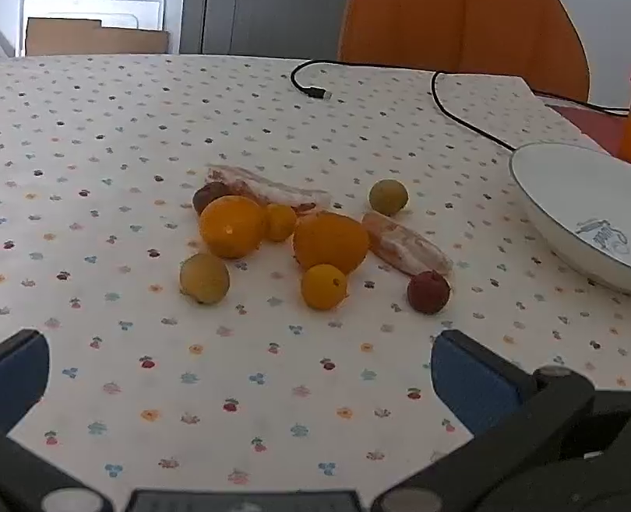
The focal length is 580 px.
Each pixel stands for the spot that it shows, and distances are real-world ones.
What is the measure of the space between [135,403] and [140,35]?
64.71 inches

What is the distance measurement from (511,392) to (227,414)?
174 mm

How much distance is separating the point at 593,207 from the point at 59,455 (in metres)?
0.458

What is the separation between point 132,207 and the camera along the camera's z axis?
1.214 feet

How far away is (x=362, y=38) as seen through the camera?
807 mm

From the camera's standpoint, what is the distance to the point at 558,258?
0.412m

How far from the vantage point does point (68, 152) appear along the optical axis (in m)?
0.412

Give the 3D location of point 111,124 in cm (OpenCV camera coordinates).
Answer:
(-17.2, -11.1, 46.0)

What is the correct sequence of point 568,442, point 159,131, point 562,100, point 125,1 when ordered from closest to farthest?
point 568,442 < point 159,131 < point 562,100 < point 125,1

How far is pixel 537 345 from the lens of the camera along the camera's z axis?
1.076 feet

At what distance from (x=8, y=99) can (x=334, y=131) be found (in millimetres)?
307

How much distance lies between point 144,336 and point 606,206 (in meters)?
0.411

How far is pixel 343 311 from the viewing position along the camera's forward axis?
1.067ft

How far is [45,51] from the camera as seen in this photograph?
5.126ft

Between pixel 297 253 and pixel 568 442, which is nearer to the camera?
pixel 568 442

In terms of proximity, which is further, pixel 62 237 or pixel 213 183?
pixel 213 183

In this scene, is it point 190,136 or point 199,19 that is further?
point 199,19

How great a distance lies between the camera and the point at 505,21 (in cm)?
91.6

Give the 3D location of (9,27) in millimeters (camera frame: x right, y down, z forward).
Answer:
(-958, -713, 1544)

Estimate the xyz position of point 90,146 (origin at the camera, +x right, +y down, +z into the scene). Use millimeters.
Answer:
(-175, -84, 425)

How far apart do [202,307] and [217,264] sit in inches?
0.99

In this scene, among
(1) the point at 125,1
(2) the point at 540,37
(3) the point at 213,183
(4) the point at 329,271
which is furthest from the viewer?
(1) the point at 125,1

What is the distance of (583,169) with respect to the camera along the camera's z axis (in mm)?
498
